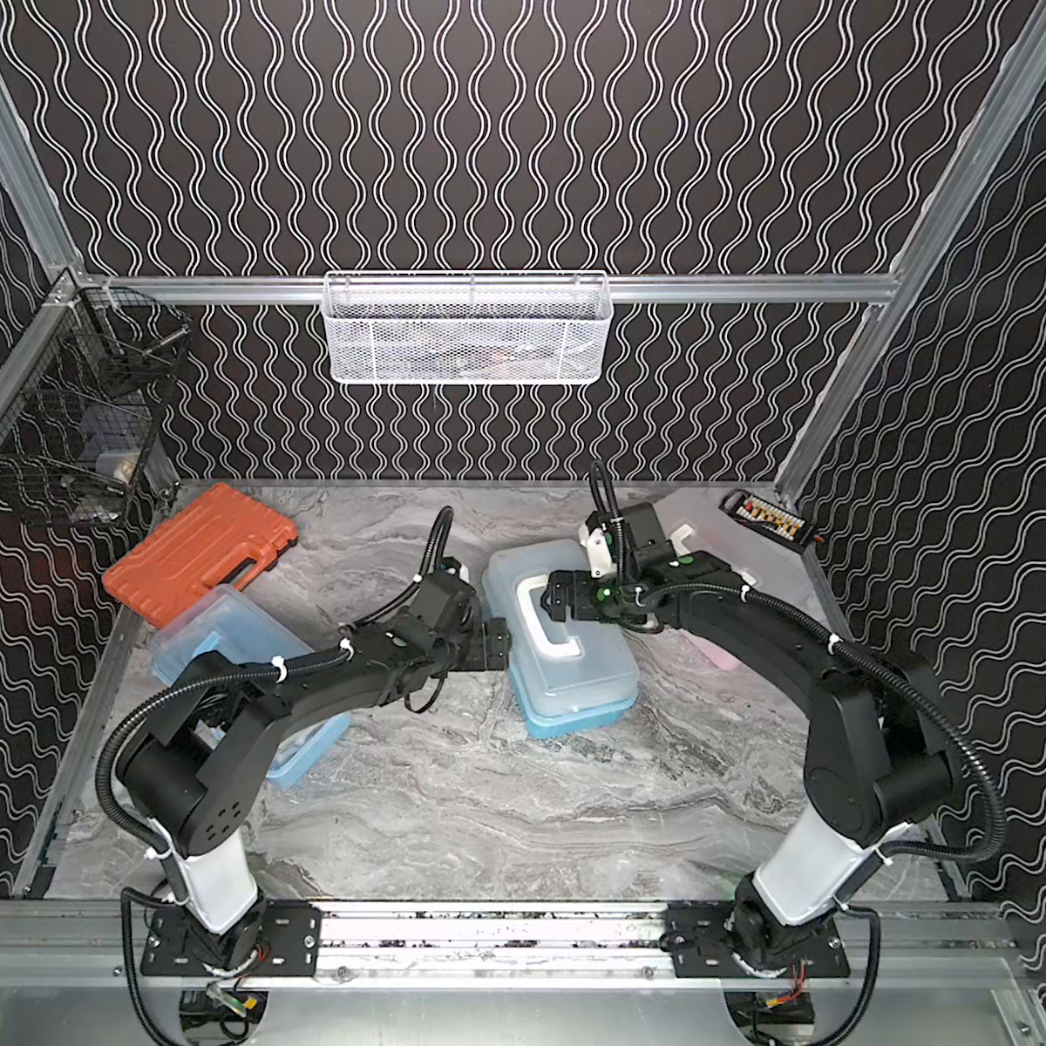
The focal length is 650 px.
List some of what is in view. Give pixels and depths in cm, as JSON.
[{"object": "black bit set case", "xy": [757, 513], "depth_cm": 115.6}]
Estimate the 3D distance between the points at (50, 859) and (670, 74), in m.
1.247
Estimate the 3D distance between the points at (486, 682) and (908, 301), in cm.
82.5
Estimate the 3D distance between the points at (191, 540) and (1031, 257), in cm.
117.8
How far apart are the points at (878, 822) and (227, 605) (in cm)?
79.9
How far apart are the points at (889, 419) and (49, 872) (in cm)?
133.1
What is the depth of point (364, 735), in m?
0.925
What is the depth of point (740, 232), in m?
0.910
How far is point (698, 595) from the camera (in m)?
0.630
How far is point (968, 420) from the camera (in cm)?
82.3
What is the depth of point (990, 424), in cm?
78.7
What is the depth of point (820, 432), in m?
1.134
